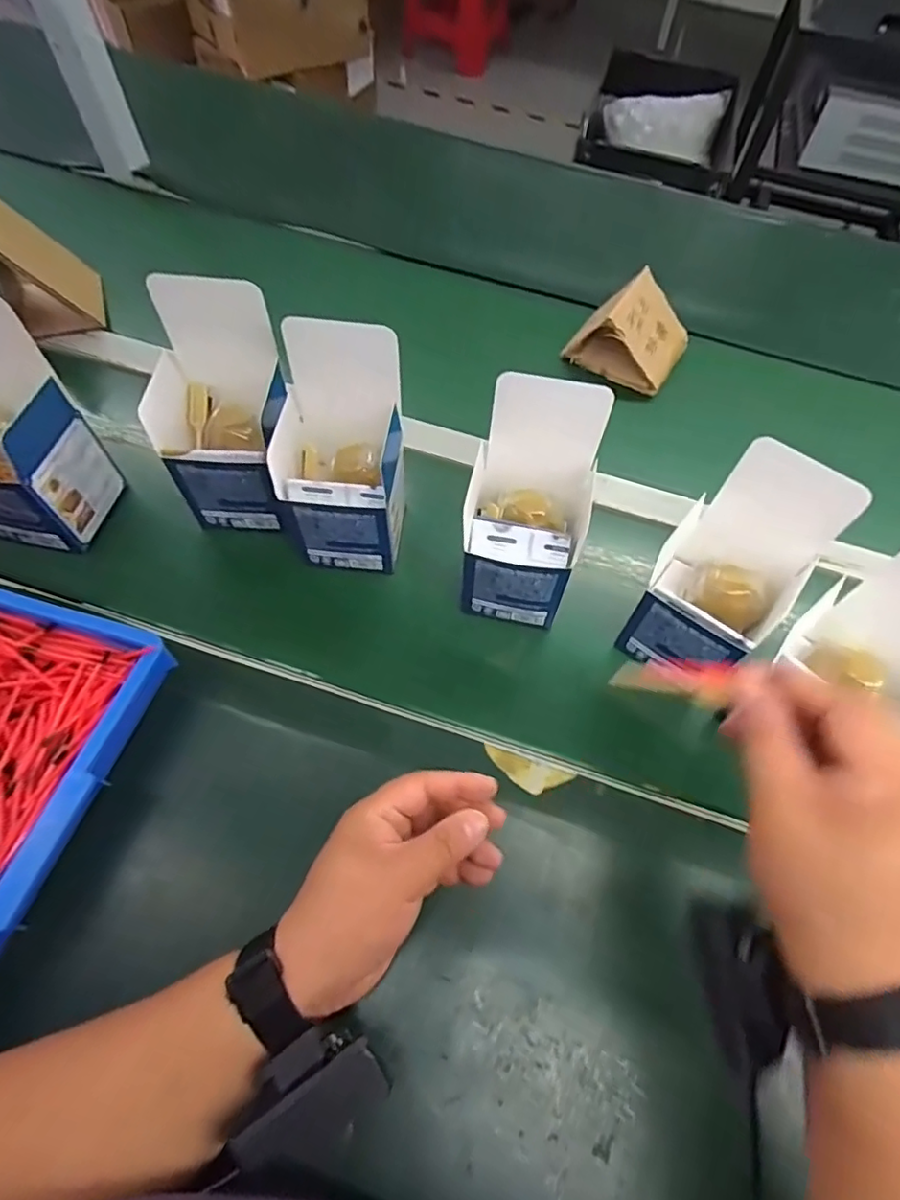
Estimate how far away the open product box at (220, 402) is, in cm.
47.1
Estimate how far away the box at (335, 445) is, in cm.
45.3
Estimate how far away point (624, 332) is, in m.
0.601
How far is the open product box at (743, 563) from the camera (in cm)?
42.1
